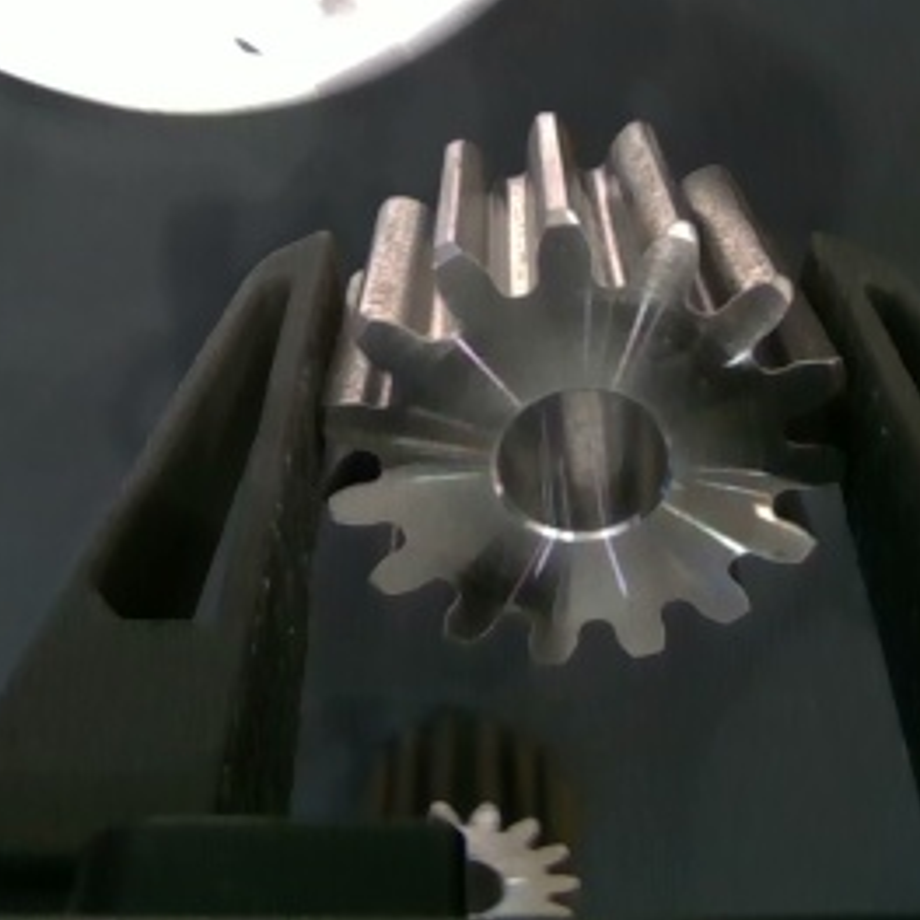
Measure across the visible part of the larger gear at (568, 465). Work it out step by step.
Actual size ≈ 5.4 cm
Edge pixels: (534, 651), (633, 125)
Size in the image = √((633 − 534)² + (651 − 125)²) = 535 px
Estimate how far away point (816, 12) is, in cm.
17.0
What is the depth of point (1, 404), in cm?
19.8
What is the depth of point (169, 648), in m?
0.07
